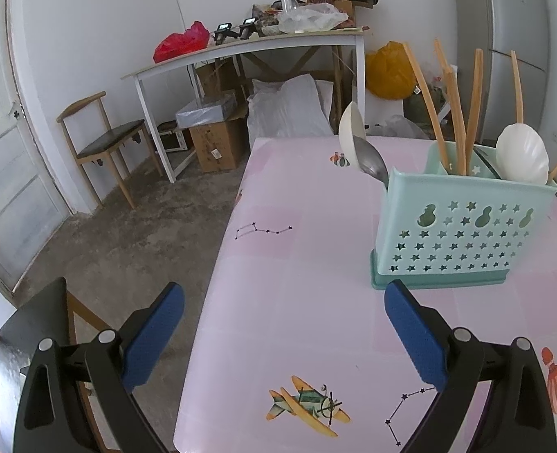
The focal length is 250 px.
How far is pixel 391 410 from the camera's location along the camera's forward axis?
0.520 ft

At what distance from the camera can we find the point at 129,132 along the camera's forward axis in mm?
1208

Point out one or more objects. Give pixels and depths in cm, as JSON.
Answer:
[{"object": "mint-green utensil caddy", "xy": [464, 229], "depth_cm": 18.0}, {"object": "metal spoon", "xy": [372, 159], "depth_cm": 19.6}, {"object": "white sack", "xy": [288, 110], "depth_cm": 142.1}, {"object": "white cluttered side table", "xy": [251, 45], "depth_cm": 80.5}, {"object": "pink table", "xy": [304, 290], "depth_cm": 26.9}]

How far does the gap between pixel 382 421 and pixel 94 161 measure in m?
1.828

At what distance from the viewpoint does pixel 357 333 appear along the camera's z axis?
22.2 centimetres

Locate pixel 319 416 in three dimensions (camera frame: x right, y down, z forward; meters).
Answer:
(0.033, 0.164, 0.168)

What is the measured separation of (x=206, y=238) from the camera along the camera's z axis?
107.2cm

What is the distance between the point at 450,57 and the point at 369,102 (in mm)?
991

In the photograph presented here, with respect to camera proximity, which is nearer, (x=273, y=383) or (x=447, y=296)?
(x=273, y=383)

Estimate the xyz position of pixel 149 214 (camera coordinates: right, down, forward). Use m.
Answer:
(-0.718, -0.059, 1.263)

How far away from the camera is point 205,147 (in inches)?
54.07

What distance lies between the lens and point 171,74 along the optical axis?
71.01 inches

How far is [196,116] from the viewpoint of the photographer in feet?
4.079

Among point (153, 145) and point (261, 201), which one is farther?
point (153, 145)

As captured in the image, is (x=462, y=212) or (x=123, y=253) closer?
(x=462, y=212)

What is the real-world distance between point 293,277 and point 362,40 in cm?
88.9

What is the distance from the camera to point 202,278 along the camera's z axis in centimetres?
91.6

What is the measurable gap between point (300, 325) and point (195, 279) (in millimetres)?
759
